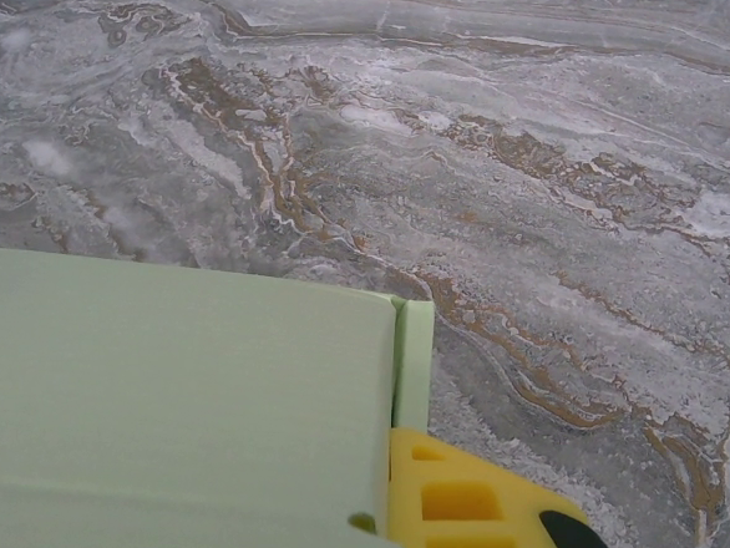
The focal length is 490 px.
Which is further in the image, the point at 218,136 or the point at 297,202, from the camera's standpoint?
the point at 218,136

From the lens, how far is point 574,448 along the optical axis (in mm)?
157

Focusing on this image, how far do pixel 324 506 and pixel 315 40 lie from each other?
0.280 meters

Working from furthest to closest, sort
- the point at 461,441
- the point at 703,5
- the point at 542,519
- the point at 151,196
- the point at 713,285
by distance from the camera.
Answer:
the point at 703,5
the point at 151,196
the point at 713,285
the point at 461,441
the point at 542,519

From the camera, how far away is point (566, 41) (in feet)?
0.950

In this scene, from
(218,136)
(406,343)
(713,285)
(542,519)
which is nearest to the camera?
(542,519)

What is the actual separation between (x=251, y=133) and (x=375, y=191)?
72 mm

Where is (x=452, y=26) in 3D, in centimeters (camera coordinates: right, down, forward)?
(5.4, -15.3, 29.8)

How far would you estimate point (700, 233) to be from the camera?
20.7cm

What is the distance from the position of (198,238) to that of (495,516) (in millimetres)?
171

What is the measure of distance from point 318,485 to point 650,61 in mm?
312

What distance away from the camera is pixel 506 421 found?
0.533ft

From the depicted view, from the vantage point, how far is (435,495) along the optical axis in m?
0.071

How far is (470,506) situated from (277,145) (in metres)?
0.201

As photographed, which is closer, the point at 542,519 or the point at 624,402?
the point at 542,519

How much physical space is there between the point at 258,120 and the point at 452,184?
105 millimetres

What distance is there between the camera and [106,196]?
0.719 feet

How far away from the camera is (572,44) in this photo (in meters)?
0.288

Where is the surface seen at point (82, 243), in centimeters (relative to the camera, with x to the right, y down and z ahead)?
(-11.7, -1.3, 20.4)

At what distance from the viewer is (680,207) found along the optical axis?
0.707ft

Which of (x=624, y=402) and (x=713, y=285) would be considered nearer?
(x=624, y=402)

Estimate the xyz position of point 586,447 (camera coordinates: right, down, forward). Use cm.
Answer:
(7.3, 5.7, 15.7)

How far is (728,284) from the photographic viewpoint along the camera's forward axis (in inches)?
7.57
